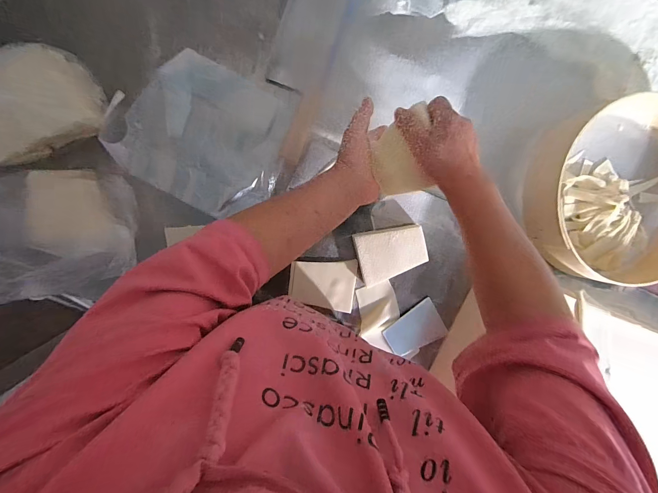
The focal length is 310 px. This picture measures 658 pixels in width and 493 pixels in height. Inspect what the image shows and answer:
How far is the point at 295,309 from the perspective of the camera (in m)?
0.336

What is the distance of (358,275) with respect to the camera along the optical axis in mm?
537

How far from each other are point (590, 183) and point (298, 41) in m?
0.546

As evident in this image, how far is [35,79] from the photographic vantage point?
394 mm

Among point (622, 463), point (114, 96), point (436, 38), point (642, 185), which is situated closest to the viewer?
point (622, 463)

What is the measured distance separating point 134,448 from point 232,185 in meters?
0.407

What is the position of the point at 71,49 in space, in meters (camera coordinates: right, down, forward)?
(-0.397, -0.304, 0.473)

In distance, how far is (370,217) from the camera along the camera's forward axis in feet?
1.710

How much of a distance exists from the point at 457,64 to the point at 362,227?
1.039ft

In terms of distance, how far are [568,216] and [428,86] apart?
341 millimetres

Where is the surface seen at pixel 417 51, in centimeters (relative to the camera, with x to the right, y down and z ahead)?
(14.6, -32.2, 50.7)

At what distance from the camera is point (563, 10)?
0.508 m

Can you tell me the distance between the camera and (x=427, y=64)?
1.681 ft

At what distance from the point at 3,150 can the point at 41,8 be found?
23.0 cm

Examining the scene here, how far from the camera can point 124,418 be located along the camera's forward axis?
0.169m

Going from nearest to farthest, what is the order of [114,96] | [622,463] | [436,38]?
[622,463] < [114,96] < [436,38]

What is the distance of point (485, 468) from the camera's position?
0.663 ft

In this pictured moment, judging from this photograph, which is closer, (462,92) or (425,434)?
(425,434)

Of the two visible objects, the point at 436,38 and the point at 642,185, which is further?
the point at 642,185

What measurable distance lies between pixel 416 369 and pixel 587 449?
14.7 cm

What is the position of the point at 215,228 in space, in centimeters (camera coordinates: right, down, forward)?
(-11.4, -1.8, 31.1)

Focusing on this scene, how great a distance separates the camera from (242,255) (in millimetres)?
309
